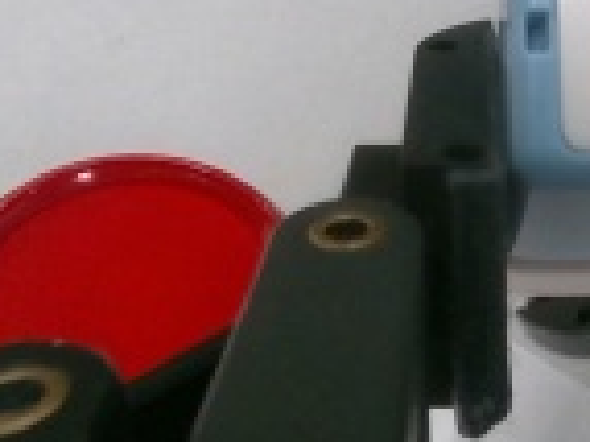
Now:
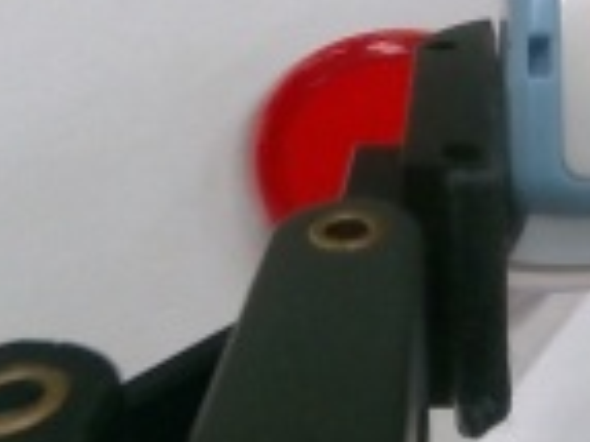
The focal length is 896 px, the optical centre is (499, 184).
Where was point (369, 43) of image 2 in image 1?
[88, 171]
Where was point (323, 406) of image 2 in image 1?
on the gripper
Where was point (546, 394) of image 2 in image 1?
out of view
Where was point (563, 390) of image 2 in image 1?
out of view
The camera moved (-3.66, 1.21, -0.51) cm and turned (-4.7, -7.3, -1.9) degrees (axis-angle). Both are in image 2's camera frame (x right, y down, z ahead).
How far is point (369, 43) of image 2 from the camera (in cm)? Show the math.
Match in image 1: (88, 171)
Lens distortion: small
With the camera's turn undone = (88, 171) rotated by (4.7, 7.3, 1.9) degrees = (219, 88)
Parallax in x = 219 − 369 = -150 px
Pixels from centre = 219 − 499 = -280 px
Depth = (focal length × move right − pixels from centre × move ahead) ÷ parallax = (896 × (-3.66) − (-280) × (-0.51)) ÷ (-150) = (-3279.36 − 142.8) ÷ (-150) = -3422.16 ÷ (-150) = 22.8 cm
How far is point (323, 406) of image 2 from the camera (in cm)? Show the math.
Match in image 1: it moves with the camera, so can't triangulate
Depth by eye ≈ 5.9 cm
